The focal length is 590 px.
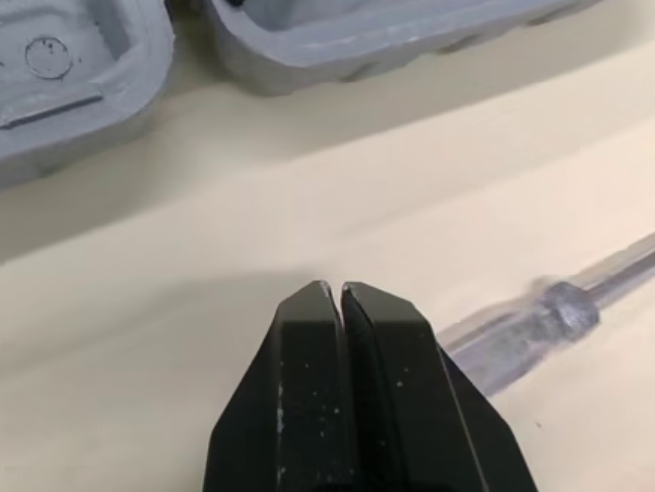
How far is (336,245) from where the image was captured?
0.372ft

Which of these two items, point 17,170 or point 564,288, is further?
point 564,288

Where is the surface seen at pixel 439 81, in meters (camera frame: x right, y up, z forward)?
(0.023, 0.034, 0.124)

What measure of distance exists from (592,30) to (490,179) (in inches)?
1.81

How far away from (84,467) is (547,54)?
4.95 inches

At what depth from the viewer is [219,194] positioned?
10.7 cm

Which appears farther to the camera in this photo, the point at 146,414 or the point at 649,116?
the point at 649,116

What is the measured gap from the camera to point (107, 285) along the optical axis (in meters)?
0.099

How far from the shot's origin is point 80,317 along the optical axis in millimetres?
97

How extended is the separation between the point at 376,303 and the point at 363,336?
1.1 centimetres

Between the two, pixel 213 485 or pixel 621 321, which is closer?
pixel 213 485

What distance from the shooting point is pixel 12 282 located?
0.094 m

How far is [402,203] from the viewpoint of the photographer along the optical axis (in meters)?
0.119

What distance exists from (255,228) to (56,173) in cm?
3.6

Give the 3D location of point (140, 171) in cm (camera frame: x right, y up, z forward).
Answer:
(-3.3, 1.3, 10.2)

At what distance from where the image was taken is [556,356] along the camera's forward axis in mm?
125

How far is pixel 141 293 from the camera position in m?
0.101

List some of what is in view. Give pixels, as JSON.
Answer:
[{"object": "clear-handled screwdriver", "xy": [562, 318]}]
